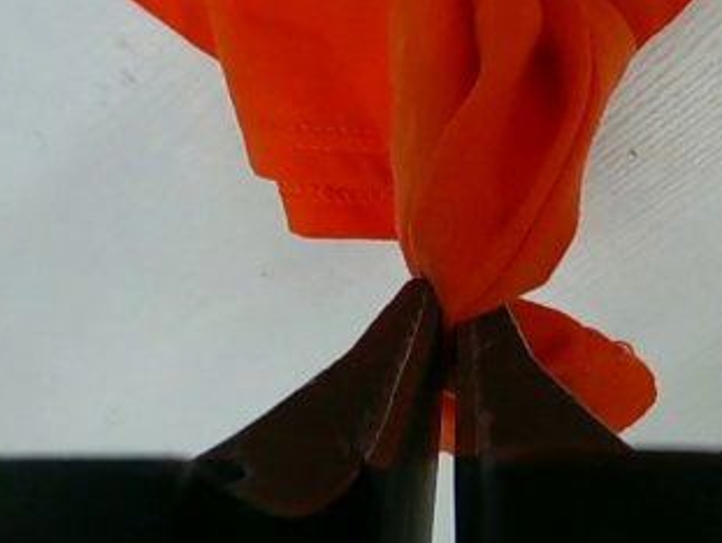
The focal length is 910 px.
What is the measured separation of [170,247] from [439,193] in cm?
19.0

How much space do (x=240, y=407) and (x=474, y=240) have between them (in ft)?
0.720

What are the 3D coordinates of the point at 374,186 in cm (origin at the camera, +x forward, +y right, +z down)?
(28.8, 0.5, -2.7)

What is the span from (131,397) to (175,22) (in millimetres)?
145

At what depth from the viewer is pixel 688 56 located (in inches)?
10.76

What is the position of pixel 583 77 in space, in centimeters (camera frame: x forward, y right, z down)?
(20.7, 5.2, -4.6)

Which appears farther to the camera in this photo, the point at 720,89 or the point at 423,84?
the point at 720,89

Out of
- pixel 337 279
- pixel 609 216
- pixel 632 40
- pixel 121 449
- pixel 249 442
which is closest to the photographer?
pixel 249 442

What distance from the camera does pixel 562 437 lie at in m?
0.083

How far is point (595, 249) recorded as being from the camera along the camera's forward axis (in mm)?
305

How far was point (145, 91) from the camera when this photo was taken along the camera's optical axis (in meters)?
0.308

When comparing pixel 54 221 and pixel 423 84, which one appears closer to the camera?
pixel 423 84

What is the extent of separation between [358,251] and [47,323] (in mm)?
120

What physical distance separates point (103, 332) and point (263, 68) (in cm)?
13.1

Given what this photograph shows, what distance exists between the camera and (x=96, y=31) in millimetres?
302

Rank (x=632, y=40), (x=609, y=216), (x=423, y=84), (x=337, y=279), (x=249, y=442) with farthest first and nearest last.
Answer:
1. (x=337, y=279)
2. (x=609, y=216)
3. (x=632, y=40)
4. (x=423, y=84)
5. (x=249, y=442)

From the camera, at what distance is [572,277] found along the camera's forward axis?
12.23 inches

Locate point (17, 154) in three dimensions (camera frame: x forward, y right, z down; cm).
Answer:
(32.6, -11.6, -4.1)

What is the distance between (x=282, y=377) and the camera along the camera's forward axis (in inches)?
13.62

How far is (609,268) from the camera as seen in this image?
30.7 centimetres

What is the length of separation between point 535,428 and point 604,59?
0.548 feet

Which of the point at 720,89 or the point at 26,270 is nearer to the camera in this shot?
the point at 720,89

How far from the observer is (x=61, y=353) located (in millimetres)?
356
